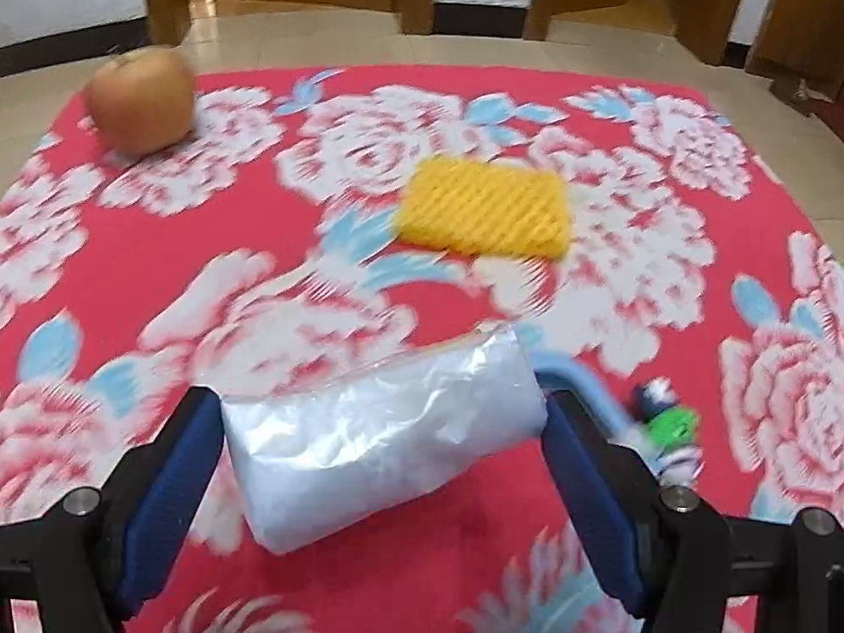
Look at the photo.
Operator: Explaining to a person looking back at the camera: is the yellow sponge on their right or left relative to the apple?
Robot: Left.
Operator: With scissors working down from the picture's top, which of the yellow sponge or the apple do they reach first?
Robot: The apple.
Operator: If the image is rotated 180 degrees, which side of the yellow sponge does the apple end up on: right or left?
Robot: Right.
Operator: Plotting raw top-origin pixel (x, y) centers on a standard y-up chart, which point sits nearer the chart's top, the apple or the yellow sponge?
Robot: The yellow sponge.
